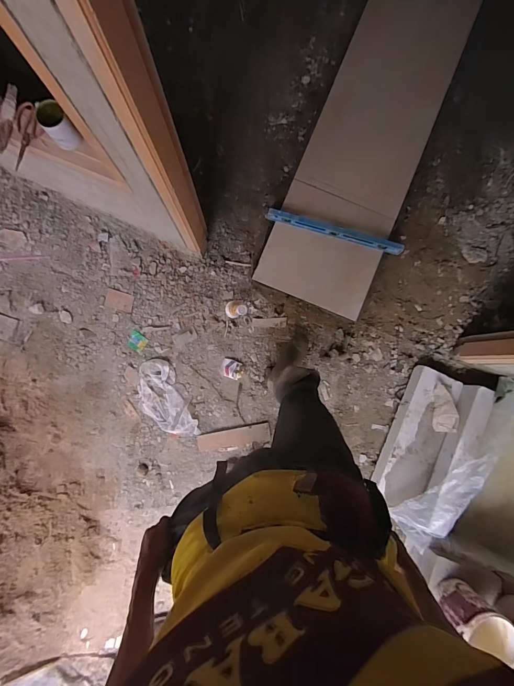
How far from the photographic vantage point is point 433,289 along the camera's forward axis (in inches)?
63.83

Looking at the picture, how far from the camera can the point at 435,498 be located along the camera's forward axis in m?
1.40

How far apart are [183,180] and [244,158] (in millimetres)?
731

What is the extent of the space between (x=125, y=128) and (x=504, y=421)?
5.296 feet

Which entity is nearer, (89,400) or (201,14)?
(89,400)

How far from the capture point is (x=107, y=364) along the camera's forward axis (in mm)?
1528

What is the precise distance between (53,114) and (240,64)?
1185 mm

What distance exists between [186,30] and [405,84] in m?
1.14

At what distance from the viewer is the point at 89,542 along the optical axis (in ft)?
4.79

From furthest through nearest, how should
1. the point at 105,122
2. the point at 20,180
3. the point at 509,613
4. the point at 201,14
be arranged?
1. the point at 201,14
2. the point at 20,180
3. the point at 509,613
4. the point at 105,122

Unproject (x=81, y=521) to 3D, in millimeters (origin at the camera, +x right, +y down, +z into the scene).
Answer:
(-757, 770, 1449)

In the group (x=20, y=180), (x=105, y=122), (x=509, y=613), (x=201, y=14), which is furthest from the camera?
(x=201, y=14)

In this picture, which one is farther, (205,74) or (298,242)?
(205,74)

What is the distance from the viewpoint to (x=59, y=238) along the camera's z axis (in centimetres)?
154.6

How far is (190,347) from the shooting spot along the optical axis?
1562mm

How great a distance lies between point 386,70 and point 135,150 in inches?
62.11

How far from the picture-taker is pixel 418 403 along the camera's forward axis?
152.0 centimetres

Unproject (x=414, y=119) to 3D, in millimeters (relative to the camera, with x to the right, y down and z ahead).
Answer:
(791, -1122, 1686)

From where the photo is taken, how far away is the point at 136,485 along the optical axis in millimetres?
1491

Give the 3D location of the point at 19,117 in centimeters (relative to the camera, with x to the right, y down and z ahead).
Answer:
(-74.6, -70.7, 105.5)

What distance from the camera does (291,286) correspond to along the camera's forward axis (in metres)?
1.58

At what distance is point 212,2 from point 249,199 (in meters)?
1.02

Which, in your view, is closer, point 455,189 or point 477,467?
point 477,467
